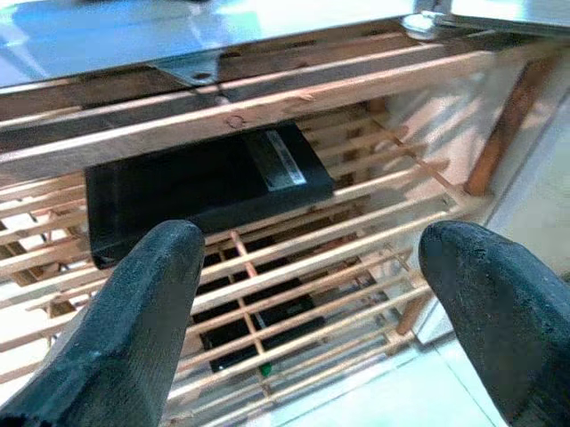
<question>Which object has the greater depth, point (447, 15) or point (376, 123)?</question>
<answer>Point (376, 123)</answer>
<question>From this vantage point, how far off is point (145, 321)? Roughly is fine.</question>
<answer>62 mm</answer>
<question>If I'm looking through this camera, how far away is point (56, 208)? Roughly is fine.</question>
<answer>433 mm</answer>
